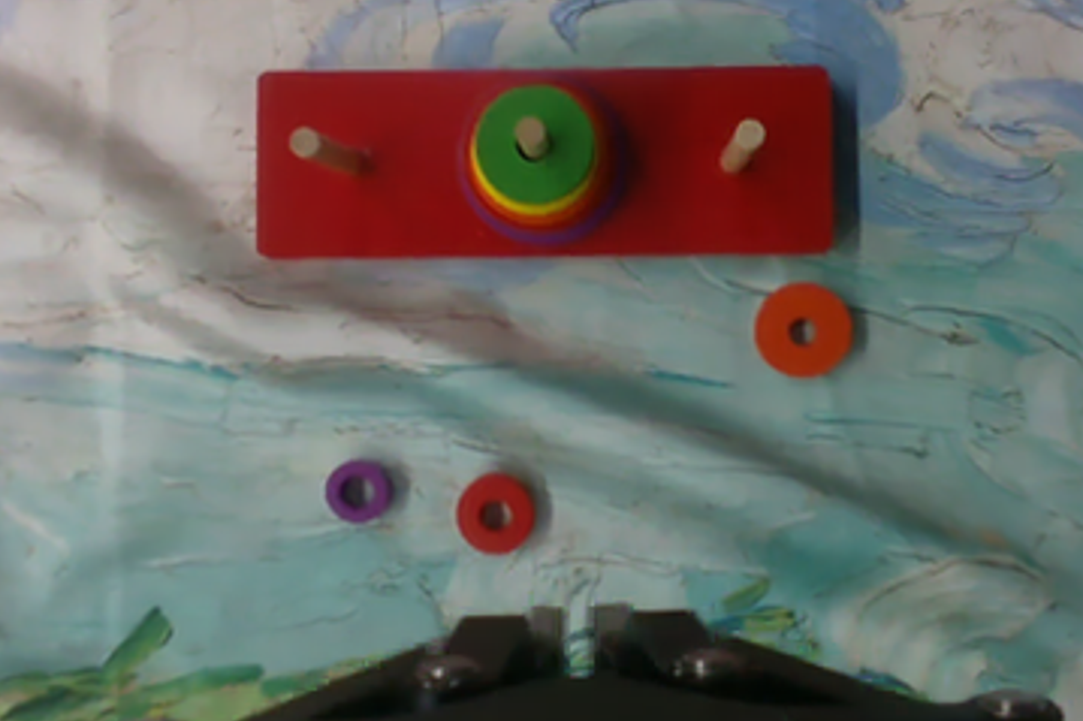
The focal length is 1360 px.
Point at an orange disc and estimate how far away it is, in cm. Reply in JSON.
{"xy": [806, 330], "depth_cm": 42.5}
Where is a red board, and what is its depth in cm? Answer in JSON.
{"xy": [396, 209], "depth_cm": 42.1}
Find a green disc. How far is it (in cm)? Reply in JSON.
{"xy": [544, 179], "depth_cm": 38.6}
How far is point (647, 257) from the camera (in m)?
0.43
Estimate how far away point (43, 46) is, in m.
0.44
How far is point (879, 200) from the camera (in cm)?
42.8
